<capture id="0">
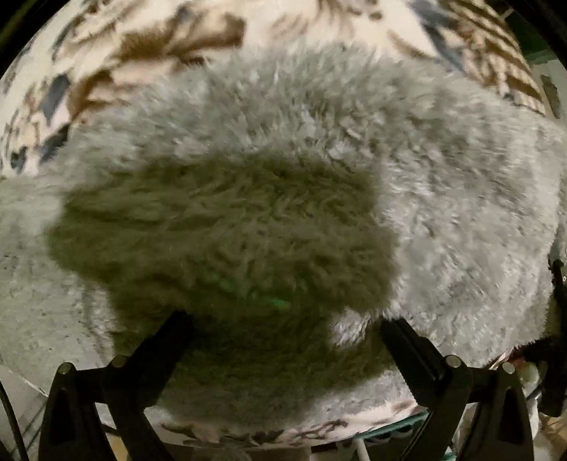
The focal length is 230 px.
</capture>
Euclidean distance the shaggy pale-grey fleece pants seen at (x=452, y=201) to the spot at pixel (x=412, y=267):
3.9 cm
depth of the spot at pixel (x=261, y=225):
8.6 cm
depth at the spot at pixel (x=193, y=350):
9.2 cm
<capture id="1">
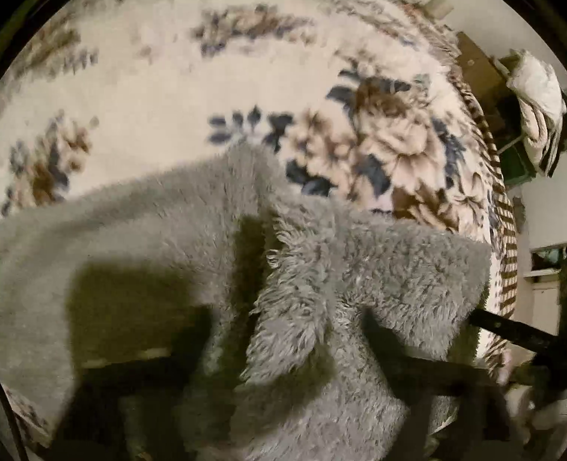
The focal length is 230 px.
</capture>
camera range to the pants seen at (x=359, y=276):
13.5 cm
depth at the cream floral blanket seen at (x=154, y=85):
18.5 cm
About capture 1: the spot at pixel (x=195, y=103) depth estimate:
19.2 cm
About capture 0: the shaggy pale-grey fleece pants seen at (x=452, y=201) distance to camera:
8.7 cm
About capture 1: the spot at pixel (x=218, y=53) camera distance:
21.6 cm
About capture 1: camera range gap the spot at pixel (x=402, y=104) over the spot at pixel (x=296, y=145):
6.9 cm
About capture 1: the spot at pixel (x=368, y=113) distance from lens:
24.7 cm
